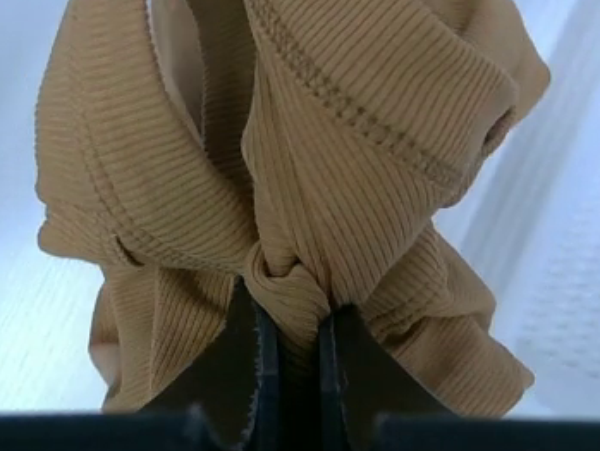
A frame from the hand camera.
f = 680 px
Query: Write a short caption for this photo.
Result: Gripper pinching bunched brown cloth
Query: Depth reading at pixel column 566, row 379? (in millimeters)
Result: 419 mm
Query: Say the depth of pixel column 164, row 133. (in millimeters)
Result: 115 mm
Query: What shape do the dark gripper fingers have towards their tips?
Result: Tapered, roughly triangular
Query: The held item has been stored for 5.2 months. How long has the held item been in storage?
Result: It has been stored for 5.2 months.
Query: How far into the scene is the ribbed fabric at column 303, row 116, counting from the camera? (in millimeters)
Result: 108 mm
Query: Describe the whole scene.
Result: A dark gripper at the bottom of the view is pinching a piece of brown ribbed cloth, which bunches and folds around the grip. Stitched seams run along parts of the cloth. The background is pale and blurry, with a bluish-white tint.
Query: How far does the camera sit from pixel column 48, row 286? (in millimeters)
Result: 416 mm
